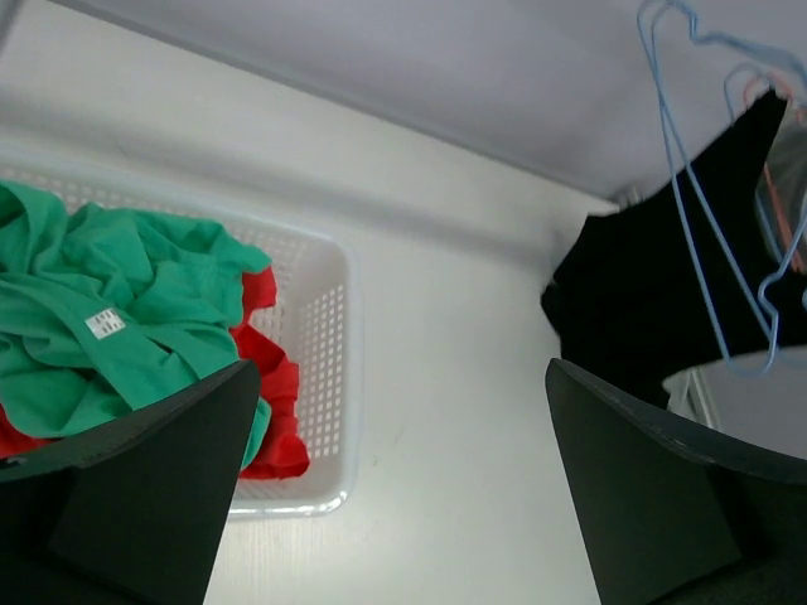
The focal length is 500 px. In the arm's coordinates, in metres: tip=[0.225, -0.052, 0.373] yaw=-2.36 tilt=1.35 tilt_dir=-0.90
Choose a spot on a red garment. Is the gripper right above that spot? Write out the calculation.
Red garment: at (281, 459)
Going straight down, the gripper lands at: (217, 483)
Error right in the image ~ 0.041 m
Error up in the image ~ 0.016 m
Image right, in the arm's axes = (cos(yaw), sin(yaw)) = (cos(-2.36), sin(-2.36)) = (-0.710, -0.704)
Image up, in the arm's axes = (-sin(yaw), cos(yaw)) = (0.704, -0.710)
Move = error right * image right + error up * image up = 0.041 * (-0.710, -0.704) + 0.016 * (0.704, -0.710) = (-0.018, -0.040) m
Target = tip + move = (0.225, -0.052) + (-0.018, -0.040) = (0.207, -0.092) m
Distance to move = sqrt((-0.018)**2 + (-0.040)**2) = 0.044 m
Lined up (within 0.02 m)? 0.044 >= 0.02, so no
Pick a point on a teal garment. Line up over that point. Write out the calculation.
Teal garment: at (167, 270)
Going straight down, the gripper lands at: (217, 483)
Error right in the image ~ -0.077 m
Error up in the image ~ 0.137 m
Image right, in the arm's axes = (cos(yaw), sin(yaw)) = (cos(-2.36), sin(-2.36)) = (-0.710, -0.704)
Image up, in the arm's axes = (-sin(yaw), cos(yaw)) = (0.704, -0.710)
Move = error right * image right + error up * image up = -0.077 * (-0.710, -0.704) + 0.137 * (0.704, -0.710) = (0.151, -0.043) m
Target = tip + move = (0.225, -0.052) + (0.151, -0.043) = (0.376, -0.095) m
Distance to move = sqrt(0.151**2 + (-0.043)**2) = 0.157 m
Lined up before moving (within 0.02 m)? 0.157 >= 0.02, so no
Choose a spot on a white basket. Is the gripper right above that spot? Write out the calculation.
White basket: at (315, 320)
Going straight down, the gripper lands at: (217, 483)
Error right in the image ~ 0.066 m
Error up in the image ~ 0.157 m
Image right, in the arm's axes = (cos(yaw), sin(yaw)) = (cos(-2.36), sin(-2.36)) = (-0.710, -0.704)
Image up, in the arm's axes = (-sin(yaw), cos(yaw)) = (0.704, -0.710)
Move = error right * image right + error up * image up = 0.066 * (-0.710, -0.704) + 0.157 * (0.704, -0.710) = (0.064, -0.158) m
Target = tip + move = (0.225, -0.052) + (0.064, -0.158) = (0.289, -0.210) m
Distance to move = sqrt(0.064**2 + (-0.158)**2) = 0.170 m
Lined up (within 0.02 m)? 0.170 >= 0.02, so no
